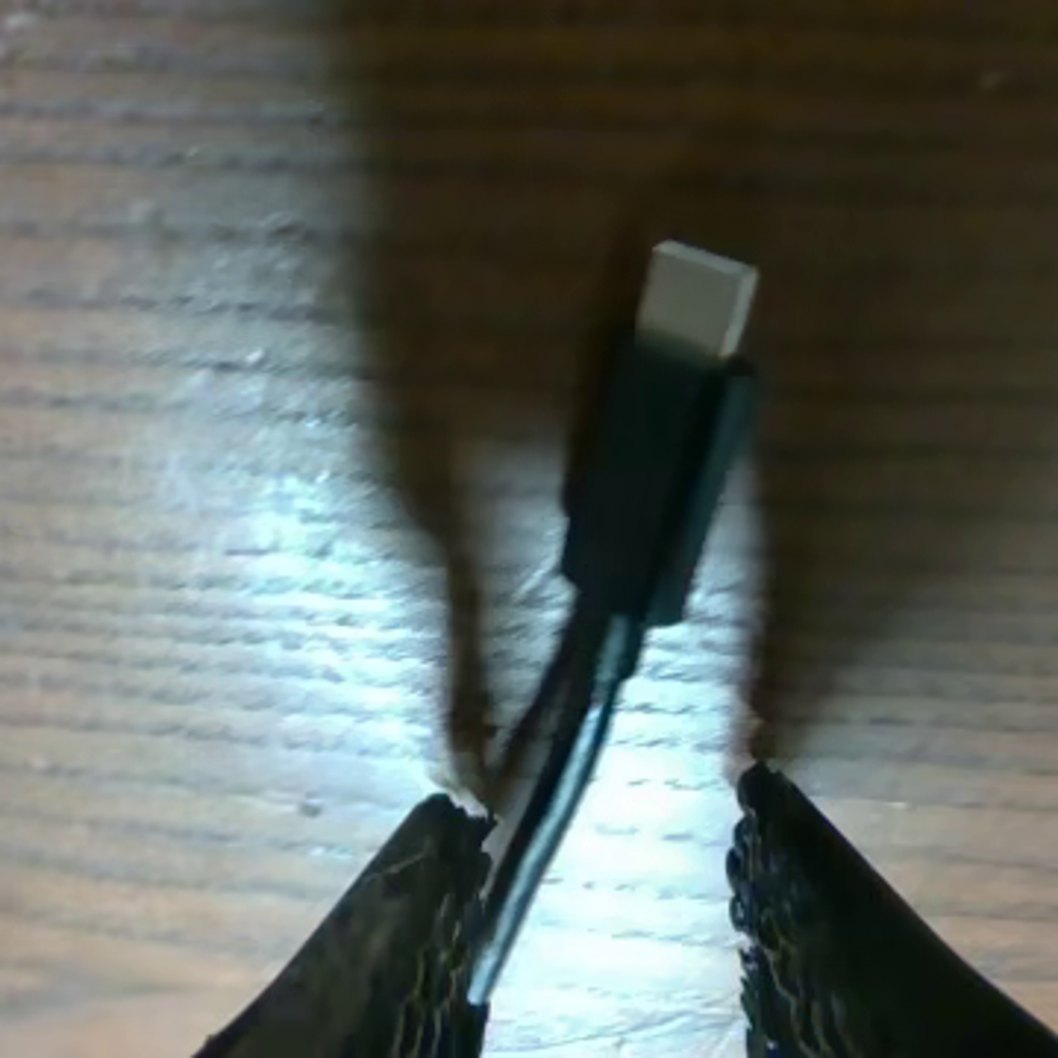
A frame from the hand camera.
**How wide is the connector located at (x=662, y=445) from the gripper's point of view? Reply in plain English.**
1.1 centimeters

**Looking at this picture, how long is the connector located at (x=662, y=445)? Reply in plain English.**
Somewhere around 3.1 centimeters.

